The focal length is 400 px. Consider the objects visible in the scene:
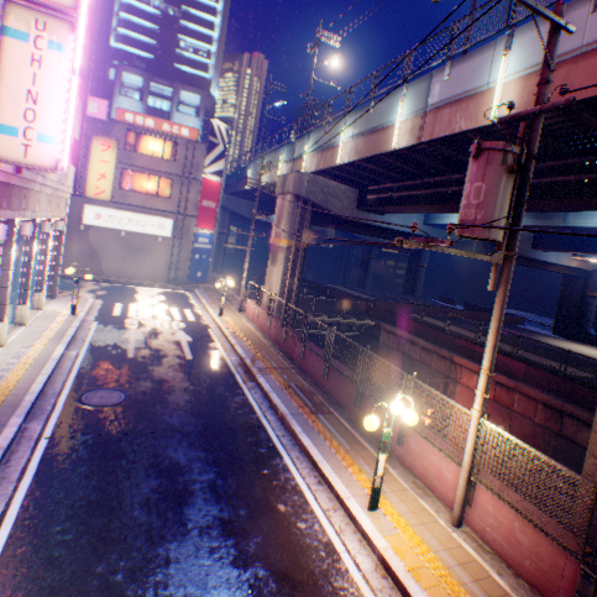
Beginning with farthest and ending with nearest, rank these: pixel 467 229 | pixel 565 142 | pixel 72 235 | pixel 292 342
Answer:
pixel 72 235
pixel 292 342
pixel 565 142
pixel 467 229

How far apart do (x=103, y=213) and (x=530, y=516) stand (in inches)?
1263

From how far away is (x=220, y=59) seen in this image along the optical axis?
56.9 metres

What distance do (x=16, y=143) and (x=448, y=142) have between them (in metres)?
12.8

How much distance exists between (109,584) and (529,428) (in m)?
17.9

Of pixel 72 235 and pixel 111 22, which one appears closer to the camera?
pixel 72 235

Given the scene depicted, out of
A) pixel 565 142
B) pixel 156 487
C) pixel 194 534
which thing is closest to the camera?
pixel 194 534

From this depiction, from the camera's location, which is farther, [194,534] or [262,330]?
[262,330]

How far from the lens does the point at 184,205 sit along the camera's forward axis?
32.8 m

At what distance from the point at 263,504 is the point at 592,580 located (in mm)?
5505

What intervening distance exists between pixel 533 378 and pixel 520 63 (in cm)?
1388

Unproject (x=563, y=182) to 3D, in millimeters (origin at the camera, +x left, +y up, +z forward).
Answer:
(-8461, 3719, 11777)

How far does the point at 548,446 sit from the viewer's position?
1693 centimetres

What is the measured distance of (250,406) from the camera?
496 inches

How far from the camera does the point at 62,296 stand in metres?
22.8

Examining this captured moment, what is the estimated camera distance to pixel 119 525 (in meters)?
7.18

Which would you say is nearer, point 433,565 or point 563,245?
point 433,565

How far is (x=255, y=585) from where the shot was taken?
632 cm

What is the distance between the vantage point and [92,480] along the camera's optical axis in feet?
27.1

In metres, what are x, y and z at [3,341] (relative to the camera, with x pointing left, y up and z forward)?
(9.61, -1.36, 13.94)

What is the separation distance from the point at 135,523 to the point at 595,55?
1332 centimetres

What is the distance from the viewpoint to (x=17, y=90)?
8.89 m

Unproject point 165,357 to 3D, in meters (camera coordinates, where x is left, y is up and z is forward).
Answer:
(5.06, -2.23, 15.87)
